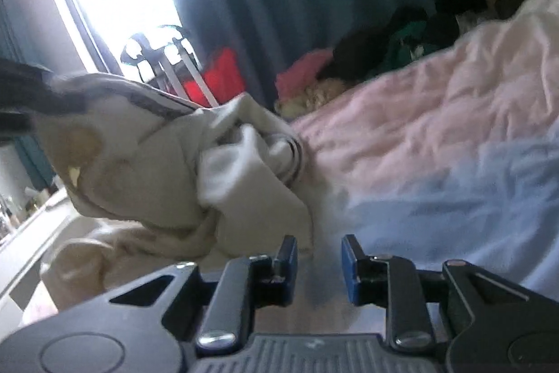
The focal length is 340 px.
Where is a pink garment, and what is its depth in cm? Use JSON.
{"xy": [300, 77], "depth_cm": 137.6}
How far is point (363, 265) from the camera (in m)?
0.099
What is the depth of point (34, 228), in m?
1.184
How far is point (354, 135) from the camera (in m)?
0.441
